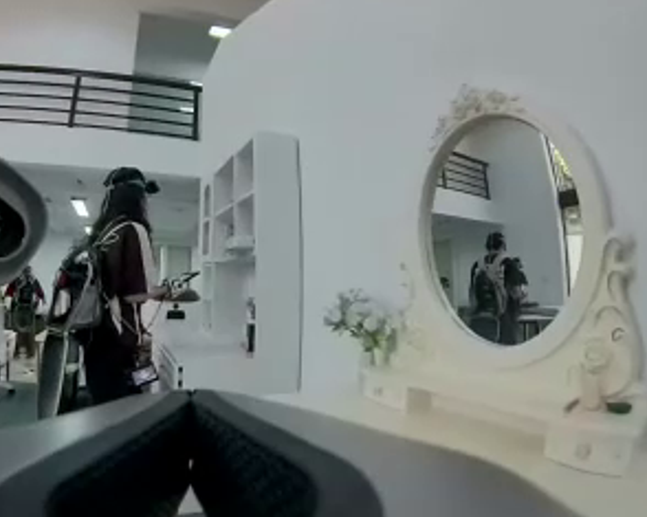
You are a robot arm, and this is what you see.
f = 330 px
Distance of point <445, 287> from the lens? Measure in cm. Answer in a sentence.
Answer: The camera is separated from point <445, 287> by 104 cm.
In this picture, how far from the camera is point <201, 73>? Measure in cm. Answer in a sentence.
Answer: Point <201, 73> appears at a camera distance of 421 cm.
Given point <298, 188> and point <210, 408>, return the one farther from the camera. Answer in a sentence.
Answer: Comparing point <298, 188> with point <210, 408>, the object at greater depth is point <298, 188>.
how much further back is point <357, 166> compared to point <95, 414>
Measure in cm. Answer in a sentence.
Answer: The depth of point <357, 166> exceeds that of point <95, 414> by 129 cm.
